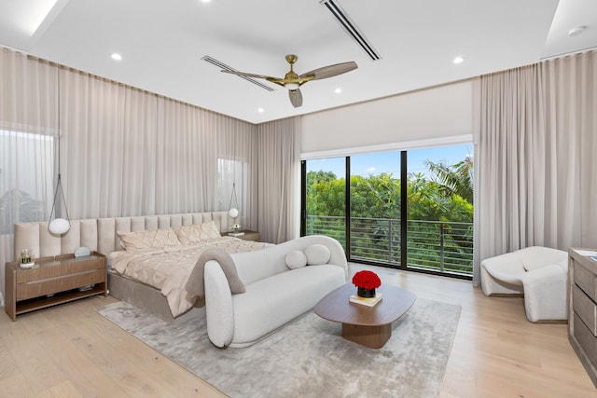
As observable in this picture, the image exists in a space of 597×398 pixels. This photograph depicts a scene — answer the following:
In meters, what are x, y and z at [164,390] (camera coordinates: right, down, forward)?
(-0.90, 1.29, 1.90)

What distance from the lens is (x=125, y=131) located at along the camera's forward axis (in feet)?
14.1

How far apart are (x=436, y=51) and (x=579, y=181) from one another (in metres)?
2.43

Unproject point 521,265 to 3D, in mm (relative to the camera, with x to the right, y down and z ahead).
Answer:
(2777, 823, 3504)

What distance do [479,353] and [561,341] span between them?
86 cm

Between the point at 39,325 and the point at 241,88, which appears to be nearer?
the point at 39,325

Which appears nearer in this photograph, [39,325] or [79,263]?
[39,325]

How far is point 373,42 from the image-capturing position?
2.87 m

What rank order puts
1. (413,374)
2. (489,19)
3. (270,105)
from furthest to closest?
1. (270,105)
2. (489,19)
3. (413,374)

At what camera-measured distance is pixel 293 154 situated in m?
5.95

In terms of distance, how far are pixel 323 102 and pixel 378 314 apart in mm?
3570

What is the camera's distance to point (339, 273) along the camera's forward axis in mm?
3537

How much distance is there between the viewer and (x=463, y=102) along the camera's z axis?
4.21 metres

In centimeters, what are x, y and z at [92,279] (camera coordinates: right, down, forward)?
(-250, 98, 343)

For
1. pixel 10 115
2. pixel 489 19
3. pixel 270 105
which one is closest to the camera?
pixel 489 19

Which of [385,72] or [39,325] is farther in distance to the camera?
[385,72]

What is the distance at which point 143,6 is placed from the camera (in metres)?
2.34

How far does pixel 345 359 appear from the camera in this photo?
2.23 metres

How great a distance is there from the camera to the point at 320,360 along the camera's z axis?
2223mm

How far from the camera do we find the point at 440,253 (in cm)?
474

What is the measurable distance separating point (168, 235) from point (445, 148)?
4.58 m

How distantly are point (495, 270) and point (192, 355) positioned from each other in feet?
11.4

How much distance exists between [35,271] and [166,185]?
7.09 ft
